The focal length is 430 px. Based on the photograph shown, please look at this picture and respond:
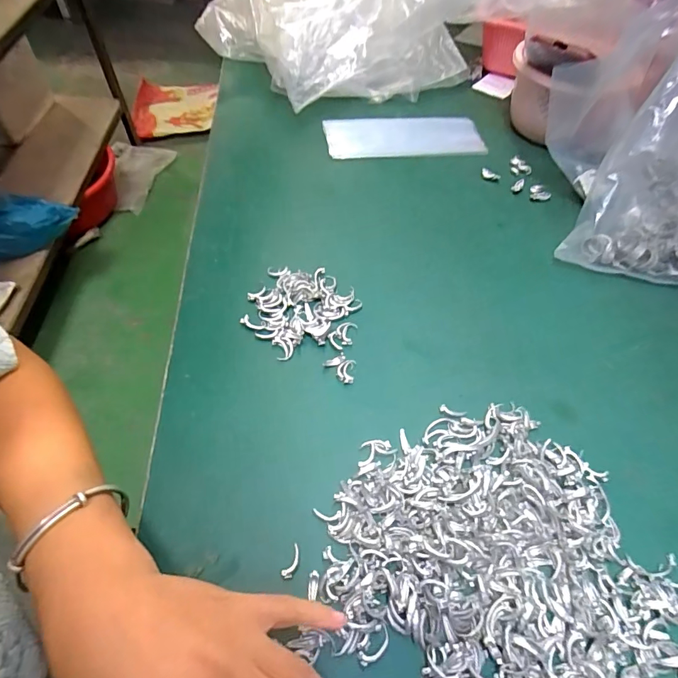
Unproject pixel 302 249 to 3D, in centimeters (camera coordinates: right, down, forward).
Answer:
(-3.5, -8.6, 41.4)

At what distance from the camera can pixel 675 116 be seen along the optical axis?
37.7 centimetres

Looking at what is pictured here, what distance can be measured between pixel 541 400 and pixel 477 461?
0.269 feet

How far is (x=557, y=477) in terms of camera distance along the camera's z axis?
30.1cm

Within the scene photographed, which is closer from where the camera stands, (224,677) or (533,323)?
(224,677)

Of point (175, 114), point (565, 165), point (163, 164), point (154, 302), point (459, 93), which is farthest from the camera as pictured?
point (175, 114)

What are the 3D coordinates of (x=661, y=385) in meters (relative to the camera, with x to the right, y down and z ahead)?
(0.270, 0.039, 0.361)

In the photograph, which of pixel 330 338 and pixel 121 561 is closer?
pixel 121 561

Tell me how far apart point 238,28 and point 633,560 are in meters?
0.75

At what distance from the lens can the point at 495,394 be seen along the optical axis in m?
0.35

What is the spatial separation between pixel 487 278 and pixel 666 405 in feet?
0.59

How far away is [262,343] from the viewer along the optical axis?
1.184ft

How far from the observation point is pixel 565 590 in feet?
0.86

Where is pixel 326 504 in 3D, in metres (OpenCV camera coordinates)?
(-0.009, 0.110, 0.287)

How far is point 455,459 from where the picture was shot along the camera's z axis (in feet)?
1.00

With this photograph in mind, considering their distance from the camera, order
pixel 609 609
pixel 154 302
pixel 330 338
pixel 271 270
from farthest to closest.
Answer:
pixel 154 302 > pixel 271 270 > pixel 330 338 > pixel 609 609

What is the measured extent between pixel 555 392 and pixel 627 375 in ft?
0.23

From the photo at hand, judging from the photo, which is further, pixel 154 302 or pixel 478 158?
pixel 154 302

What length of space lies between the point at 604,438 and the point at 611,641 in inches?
5.24

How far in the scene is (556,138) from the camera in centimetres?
47.0

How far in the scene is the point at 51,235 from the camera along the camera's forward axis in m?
1.03

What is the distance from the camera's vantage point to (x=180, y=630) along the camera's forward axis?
19.4cm

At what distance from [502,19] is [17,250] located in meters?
1.13
